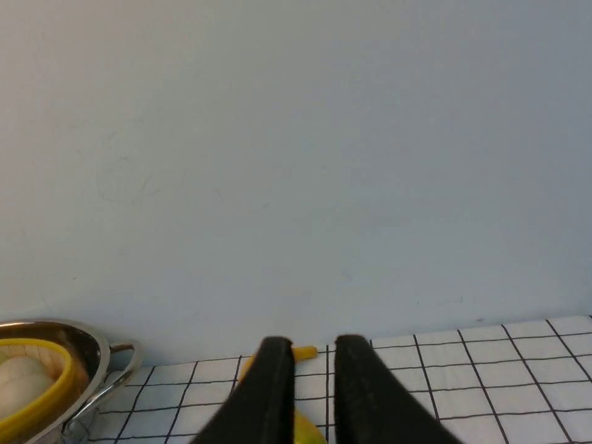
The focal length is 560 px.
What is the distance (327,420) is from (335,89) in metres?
0.308

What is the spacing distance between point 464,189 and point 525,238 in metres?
0.090

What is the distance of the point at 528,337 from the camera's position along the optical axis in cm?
59.7

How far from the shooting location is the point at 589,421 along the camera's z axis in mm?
463

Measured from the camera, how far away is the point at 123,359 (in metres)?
0.589

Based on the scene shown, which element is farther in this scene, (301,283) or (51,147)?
(301,283)

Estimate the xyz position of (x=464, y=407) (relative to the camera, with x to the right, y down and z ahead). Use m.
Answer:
(0.150, 0.167, 0.500)

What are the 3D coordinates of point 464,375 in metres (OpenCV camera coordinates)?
(0.164, 0.150, 0.546)

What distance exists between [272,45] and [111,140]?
0.182 meters

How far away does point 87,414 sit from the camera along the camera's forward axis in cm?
47.8

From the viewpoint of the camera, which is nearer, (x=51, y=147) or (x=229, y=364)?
(x=51, y=147)

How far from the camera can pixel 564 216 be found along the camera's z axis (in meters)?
0.585

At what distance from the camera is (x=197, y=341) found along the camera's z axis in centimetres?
63.0

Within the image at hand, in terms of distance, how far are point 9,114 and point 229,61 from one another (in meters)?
0.219

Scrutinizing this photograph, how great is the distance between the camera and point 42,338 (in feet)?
1.913

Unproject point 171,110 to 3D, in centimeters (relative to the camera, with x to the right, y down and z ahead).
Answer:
(-12.0, -10.7, 54.1)

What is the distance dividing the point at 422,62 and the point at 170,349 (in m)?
0.407

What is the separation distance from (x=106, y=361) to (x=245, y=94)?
0.280 meters

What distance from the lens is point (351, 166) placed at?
1.844 feet

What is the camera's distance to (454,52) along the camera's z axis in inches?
20.61

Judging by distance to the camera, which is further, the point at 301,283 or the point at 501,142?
the point at 301,283
